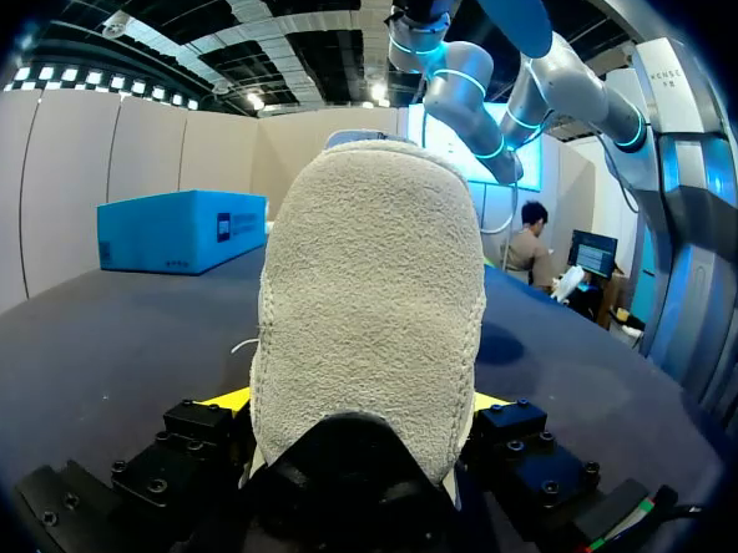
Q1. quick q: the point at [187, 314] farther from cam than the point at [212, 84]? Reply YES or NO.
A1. NO

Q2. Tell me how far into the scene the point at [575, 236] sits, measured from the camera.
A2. around 1976 mm

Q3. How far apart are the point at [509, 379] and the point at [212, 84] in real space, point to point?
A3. around 6066 mm

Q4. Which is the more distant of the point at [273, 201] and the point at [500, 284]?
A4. the point at [273, 201]

